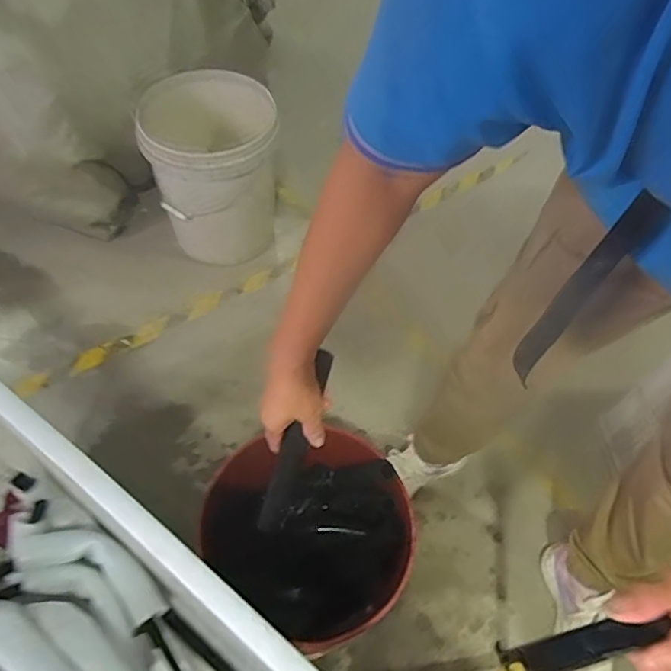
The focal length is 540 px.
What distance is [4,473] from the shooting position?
1022 mm

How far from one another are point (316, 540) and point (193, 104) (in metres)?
1.05

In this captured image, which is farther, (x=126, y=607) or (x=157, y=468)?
(x=157, y=468)

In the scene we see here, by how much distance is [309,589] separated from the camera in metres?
0.82

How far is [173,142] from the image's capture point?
1.33 metres

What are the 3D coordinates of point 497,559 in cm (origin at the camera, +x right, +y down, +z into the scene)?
(33.2, 46.0, 110.8)

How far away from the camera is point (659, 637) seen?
0.37 metres

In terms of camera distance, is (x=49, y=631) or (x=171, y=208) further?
(x=171, y=208)

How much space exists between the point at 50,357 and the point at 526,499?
3.808 ft

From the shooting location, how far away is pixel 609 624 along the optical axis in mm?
376

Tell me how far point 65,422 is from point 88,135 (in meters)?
0.68

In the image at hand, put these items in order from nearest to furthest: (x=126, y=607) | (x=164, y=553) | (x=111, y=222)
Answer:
(x=164, y=553) < (x=126, y=607) < (x=111, y=222)

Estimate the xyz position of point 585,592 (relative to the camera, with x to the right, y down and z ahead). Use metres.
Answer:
(0.453, 0.466, 0.978)

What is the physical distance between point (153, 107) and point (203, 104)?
4.60 inches

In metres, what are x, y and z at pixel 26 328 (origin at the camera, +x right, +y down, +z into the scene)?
(-0.780, -0.017, 1.363)

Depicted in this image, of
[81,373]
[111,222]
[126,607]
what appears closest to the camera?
[126,607]

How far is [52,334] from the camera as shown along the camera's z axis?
53.16 inches

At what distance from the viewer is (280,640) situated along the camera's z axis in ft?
1.46

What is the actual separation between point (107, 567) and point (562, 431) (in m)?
0.99

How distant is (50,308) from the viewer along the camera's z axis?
1401mm

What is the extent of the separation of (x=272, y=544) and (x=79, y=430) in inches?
24.38

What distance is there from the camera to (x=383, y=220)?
1.506 ft

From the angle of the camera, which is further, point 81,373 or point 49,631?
point 81,373
